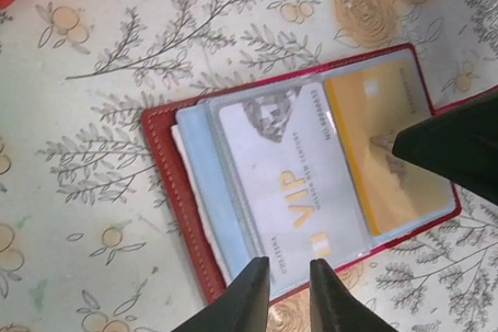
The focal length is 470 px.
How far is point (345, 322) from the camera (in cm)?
9.2
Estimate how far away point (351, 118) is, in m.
0.241
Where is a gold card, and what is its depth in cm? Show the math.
Location: (377, 95)
Edge pixels: (367, 64), (415, 220)
Apparent span = √((415 − 367)² + (220 − 64)²) = 163 px
Physical span ≈ 8.8 cm
Depth = focal length × physical span ÷ apparent span = 470 × 8.8 ÷ 163 = 25.4 cm
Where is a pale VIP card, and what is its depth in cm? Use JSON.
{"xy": [279, 132], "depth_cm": 22.1}
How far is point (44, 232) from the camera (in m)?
0.190
